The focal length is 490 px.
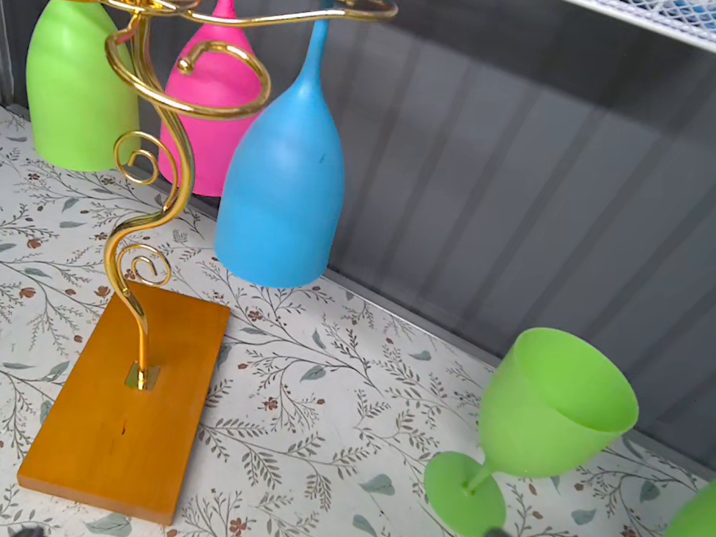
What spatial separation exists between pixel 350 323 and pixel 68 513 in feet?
1.116

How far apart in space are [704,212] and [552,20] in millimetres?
210

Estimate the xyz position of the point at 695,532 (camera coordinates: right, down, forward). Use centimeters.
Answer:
(20.6, 15.6, 35.3)

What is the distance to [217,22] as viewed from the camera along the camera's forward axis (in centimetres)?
27.6

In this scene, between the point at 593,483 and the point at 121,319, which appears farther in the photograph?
the point at 593,483

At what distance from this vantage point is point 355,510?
16.58 inches

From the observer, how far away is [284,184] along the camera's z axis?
28.6 centimetres

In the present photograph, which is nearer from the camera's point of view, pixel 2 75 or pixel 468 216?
pixel 468 216

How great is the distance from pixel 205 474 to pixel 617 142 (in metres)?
0.456

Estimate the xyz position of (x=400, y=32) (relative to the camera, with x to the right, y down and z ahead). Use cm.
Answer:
(3.6, -21.6, 50.5)

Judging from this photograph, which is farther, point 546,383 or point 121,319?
point 121,319

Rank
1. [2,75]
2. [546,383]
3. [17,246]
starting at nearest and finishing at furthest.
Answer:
[546,383] → [17,246] → [2,75]

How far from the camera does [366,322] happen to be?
59.1 cm

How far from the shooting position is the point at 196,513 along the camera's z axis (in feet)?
1.215

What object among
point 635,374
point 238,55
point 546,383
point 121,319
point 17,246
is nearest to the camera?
point 238,55

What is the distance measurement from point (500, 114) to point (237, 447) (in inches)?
15.16

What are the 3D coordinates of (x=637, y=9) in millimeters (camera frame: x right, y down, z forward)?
(162, -144, 333)

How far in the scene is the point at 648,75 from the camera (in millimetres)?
465

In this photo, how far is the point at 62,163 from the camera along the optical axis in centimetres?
33.2

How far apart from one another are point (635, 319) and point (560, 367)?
0.210 m

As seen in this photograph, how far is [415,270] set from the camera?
24.87 inches

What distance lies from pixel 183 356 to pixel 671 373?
0.510 metres

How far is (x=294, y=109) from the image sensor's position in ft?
0.922
